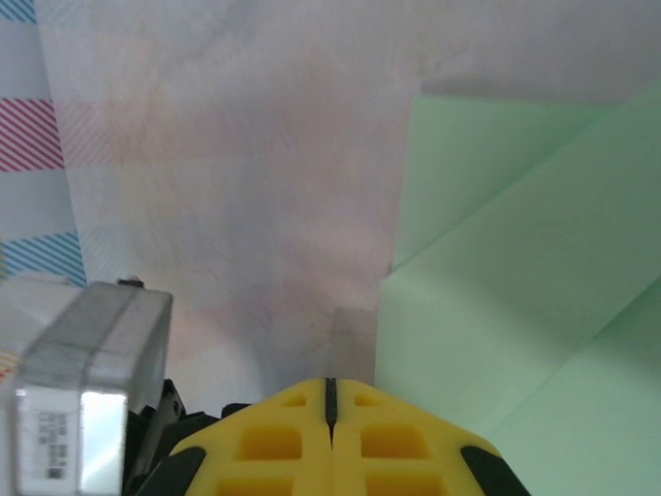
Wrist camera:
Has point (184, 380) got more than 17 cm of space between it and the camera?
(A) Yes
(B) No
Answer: A
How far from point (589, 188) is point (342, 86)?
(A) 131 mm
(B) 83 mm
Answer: B
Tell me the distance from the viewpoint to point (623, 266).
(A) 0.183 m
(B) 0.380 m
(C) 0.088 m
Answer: C
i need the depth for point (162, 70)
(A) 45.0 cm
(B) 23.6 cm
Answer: B
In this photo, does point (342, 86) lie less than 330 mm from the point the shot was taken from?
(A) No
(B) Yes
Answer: B
